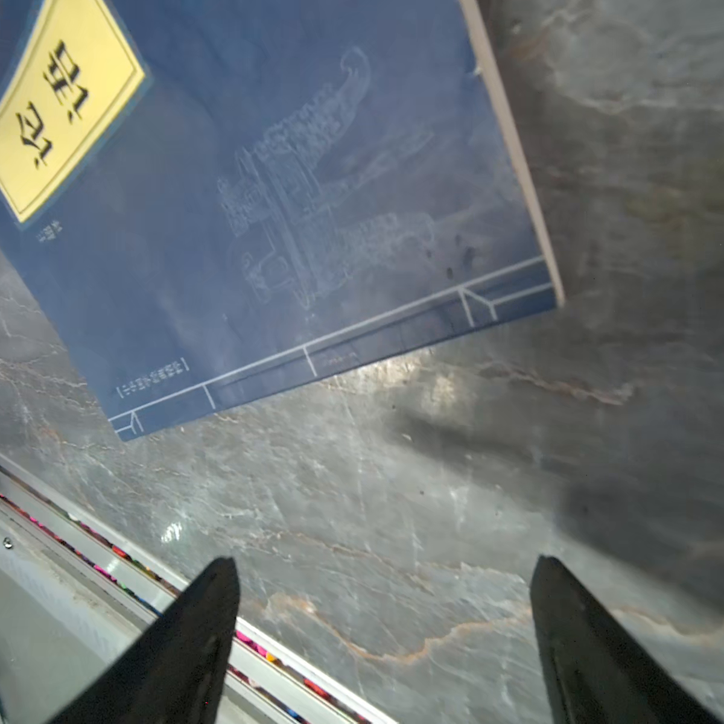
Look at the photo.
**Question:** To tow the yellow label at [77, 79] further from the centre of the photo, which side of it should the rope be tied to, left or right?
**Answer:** left

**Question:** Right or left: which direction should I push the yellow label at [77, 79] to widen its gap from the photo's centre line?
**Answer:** left

